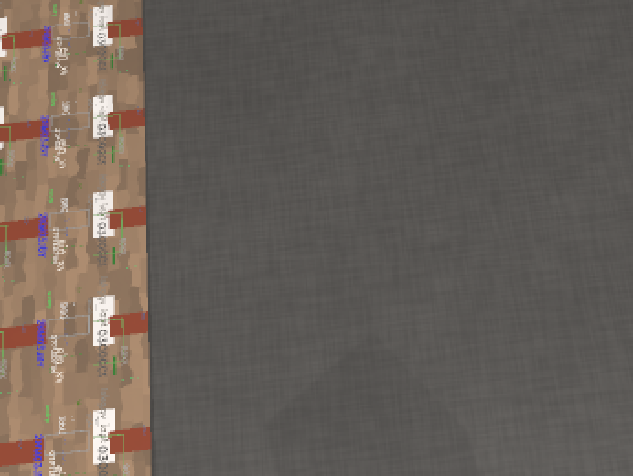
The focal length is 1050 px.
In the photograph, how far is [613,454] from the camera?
423mm

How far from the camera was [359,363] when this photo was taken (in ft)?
1.485

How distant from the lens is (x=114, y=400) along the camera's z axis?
1.466 meters

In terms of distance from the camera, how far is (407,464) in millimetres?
431

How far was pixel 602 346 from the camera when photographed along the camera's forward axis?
1.457 ft

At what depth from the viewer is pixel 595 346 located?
1.459ft

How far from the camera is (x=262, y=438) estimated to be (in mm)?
442
